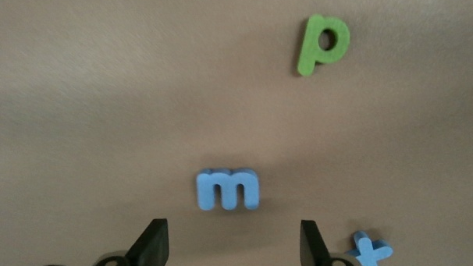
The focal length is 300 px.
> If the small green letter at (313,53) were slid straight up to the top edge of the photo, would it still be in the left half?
No
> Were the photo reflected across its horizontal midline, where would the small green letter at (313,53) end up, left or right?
Right
